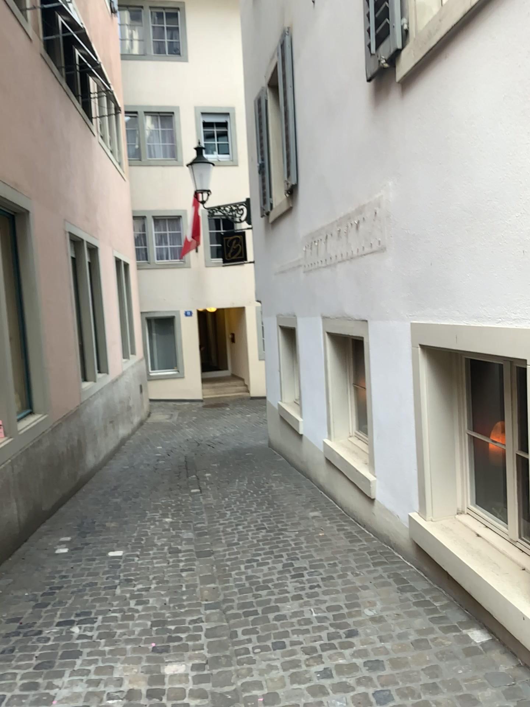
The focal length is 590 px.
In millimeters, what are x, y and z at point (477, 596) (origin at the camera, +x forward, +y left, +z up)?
(2750, -998, -1170)

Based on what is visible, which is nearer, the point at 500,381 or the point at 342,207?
the point at 500,381

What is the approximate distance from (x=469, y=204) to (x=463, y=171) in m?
0.16

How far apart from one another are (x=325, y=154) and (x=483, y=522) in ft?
9.68

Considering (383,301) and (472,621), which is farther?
(383,301)

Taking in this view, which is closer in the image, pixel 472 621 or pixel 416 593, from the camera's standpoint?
pixel 472 621

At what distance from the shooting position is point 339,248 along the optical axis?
4.65 meters

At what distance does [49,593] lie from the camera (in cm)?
362

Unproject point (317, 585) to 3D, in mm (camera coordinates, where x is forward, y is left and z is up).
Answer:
(3469, -316, -1411)

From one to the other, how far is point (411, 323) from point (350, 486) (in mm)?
1922

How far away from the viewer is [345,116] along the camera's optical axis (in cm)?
416

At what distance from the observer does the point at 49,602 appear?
348 cm

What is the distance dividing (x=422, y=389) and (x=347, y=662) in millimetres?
1492

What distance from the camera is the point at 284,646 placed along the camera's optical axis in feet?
9.25

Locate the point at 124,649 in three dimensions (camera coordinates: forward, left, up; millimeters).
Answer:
(2877, 682, -1481)

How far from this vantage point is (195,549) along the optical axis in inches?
169

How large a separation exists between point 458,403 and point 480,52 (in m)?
1.88

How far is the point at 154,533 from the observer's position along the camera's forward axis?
15.7ft

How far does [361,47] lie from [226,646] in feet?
11.5

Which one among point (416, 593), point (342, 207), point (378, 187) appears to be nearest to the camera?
point (416, 593)

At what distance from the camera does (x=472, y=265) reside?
267cm

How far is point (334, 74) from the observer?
424 cm

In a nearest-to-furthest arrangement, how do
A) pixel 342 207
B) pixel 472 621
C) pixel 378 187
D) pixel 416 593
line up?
pixel 472 621 < pixel 416 593 < pixel 378 187 < pixel 342 207
